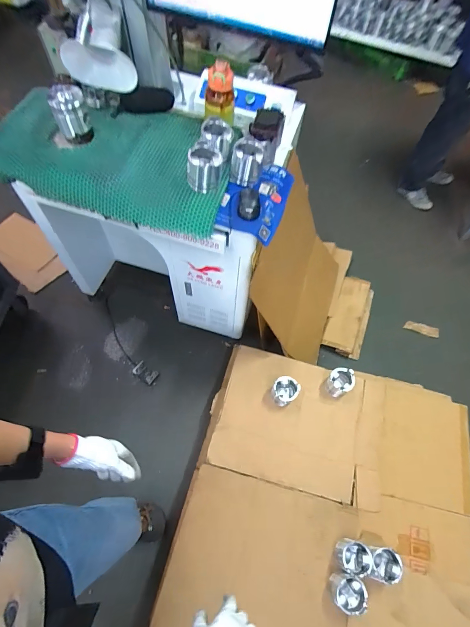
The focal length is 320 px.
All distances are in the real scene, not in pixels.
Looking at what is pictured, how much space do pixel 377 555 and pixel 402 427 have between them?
463 millimetres

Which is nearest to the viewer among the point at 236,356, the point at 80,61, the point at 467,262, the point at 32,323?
the point at 80,61

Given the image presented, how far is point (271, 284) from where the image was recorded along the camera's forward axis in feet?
4.095

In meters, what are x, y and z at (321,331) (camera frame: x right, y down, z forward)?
(0.434, 0.099, 1.579)

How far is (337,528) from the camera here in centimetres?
99.9

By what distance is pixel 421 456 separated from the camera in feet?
3.711

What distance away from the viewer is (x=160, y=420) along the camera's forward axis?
137.8cm

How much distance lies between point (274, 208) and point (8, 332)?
131.4 cm

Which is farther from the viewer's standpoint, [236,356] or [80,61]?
[236,356]

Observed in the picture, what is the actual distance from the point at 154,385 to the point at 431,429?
1176mm

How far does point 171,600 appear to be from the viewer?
0.907 meters

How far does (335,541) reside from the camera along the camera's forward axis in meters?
0.979

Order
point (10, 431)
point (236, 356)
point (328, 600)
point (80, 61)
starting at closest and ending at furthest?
1. point (10, 431)
2. point (328, 600)
3. point (80, 61)
4. point (236, 356)

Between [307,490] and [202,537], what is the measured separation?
1.285ft

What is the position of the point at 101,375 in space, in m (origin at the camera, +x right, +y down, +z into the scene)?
(-0.614, 0.294, 1.463)

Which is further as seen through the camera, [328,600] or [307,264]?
[307,264]

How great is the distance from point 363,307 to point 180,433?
1109 millimetres

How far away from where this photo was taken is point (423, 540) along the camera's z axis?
3.279 ft

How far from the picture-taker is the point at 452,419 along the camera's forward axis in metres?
1.196

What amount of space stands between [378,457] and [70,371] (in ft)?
4.464

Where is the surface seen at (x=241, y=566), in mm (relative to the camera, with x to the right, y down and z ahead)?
(19, 815, 945)

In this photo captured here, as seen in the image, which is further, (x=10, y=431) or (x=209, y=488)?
(x=209, y=488)

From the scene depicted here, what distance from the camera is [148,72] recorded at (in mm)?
1206
